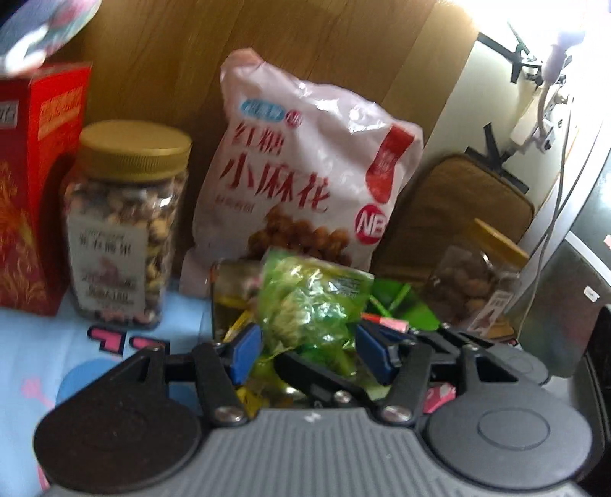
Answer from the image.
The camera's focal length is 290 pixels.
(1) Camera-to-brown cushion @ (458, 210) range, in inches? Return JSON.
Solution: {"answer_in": 14.8}
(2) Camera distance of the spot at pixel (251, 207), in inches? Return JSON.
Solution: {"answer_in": 9.2}
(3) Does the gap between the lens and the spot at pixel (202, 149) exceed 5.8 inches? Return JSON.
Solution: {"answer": true}
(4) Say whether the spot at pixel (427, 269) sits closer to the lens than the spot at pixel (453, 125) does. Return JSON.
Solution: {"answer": false}
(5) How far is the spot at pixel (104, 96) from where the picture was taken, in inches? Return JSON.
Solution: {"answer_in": 7.0}
